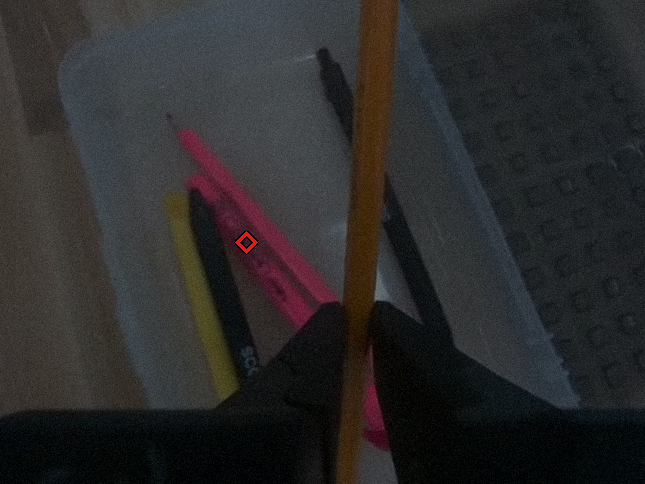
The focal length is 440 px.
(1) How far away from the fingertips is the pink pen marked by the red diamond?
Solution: 79 millimeters
